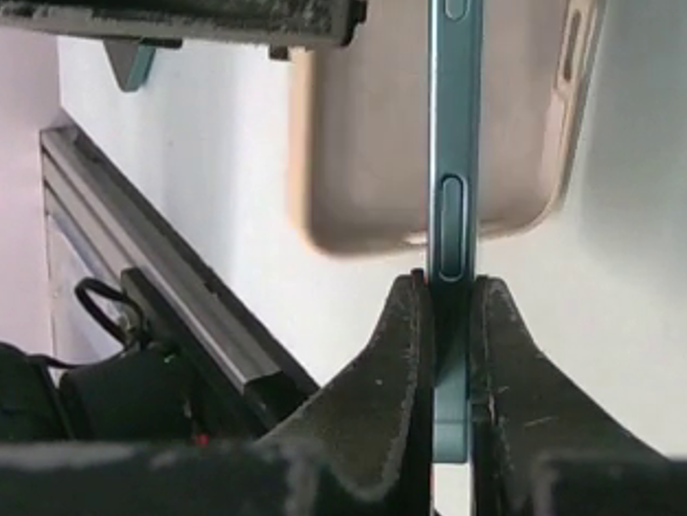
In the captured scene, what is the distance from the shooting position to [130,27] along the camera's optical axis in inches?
6.75

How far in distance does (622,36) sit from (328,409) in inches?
5.84

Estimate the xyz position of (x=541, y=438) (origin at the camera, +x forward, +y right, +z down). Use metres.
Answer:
(0.080, 0.019, 0.017)

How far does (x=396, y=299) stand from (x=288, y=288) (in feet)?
0.863

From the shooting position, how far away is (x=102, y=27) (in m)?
0.174

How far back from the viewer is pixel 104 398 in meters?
0.466

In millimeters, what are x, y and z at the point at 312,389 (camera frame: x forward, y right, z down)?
(394, -13, 58)

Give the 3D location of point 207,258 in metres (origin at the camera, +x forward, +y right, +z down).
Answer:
(0.468, -0.070, -0.001)

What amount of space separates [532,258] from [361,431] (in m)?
0.171

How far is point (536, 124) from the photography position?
0.211 metres

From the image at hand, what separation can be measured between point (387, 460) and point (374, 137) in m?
0.129

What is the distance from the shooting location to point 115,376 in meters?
0.478

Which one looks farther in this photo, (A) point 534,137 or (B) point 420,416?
(A) point 534,137

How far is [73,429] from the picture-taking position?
0.455 m

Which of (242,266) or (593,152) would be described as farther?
(242,266)

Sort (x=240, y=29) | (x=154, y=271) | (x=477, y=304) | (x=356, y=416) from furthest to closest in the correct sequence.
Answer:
(x=154, y=271) → (x=240, y=29) → (x=477, y=304) → (x=356, y=416)

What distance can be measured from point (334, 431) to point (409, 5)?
0.130 metres

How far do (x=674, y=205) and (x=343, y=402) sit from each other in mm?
135

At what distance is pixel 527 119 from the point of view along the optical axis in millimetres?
210

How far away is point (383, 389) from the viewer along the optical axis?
9.6 centimetres

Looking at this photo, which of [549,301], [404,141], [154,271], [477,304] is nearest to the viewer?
[477,304]

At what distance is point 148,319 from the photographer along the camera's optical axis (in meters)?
0.526

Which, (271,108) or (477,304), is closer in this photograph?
(477,304)
